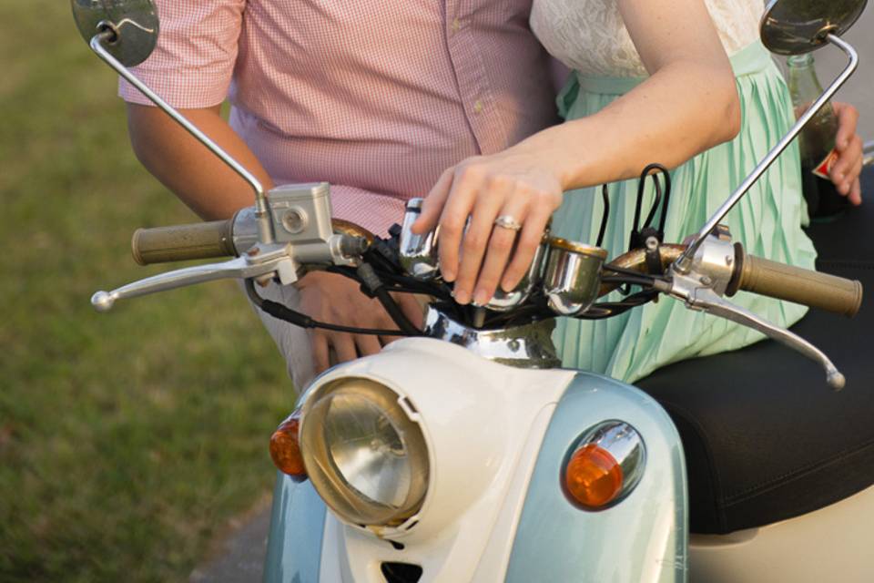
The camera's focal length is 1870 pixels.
Say how far the soda bottle at pixel (816, 140) is from the left handlebar grip at pixel (183, 242).
(1) 3 ft
(2) 2 ft
Answer: 1
Say how far the surface at (762, 218) is from the black cable at pixel (309, 321).
(1) 4 ft
(2) 2 ft
(3) 6 ft
Answer: 2
Say how far the chrome brake lever at pixel (208, 272) is from the surface at (692, 178).
(1) 2 ft
(2) 1 ft
Answer: 1
Say how far the surface at (462, 393) is from the right handlebar grip at pixel (800, 286).
(1) 4 ft
(2) 1 ft
(3) 2 ft
Answer: 2
Looking at this photo, is the soda bottle at pixel (816, 140) or the right handlebar grip at pixel (800, 286) farther from where the picture was taken?
(1) the soda bottle
(2) the right handlebar grip
Answer: 1
Compute the depth of the left handlebar grip at pixel (183, 242) in camera coordinates.
(1) 3 ft
(2) 2 ft
(3) 5 ft
Answer: 3
